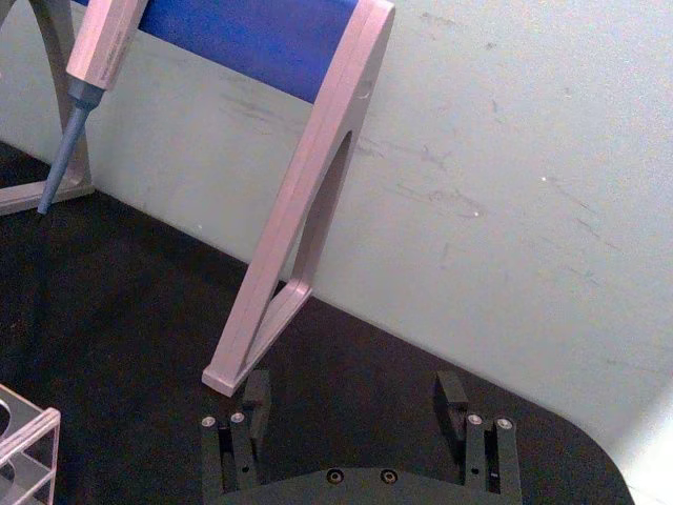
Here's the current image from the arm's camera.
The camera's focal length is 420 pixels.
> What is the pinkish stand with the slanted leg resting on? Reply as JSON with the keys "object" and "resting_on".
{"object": "pinkish stand", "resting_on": "black surface"}
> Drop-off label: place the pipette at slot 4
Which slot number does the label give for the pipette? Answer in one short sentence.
The label gives slot 4.
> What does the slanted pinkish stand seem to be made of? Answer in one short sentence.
It seems to be made of plastic.
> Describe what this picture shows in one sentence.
A dark two-fingered gripper reaches over a black surface toward a pinkish stand with a blue panel, with what looks like a pipette hanging at the upper left, part of a clear holder at the lower left and a scuffed pale wall behind.
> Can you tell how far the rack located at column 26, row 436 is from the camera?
15.6 cm.
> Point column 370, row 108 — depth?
37.6 cm.
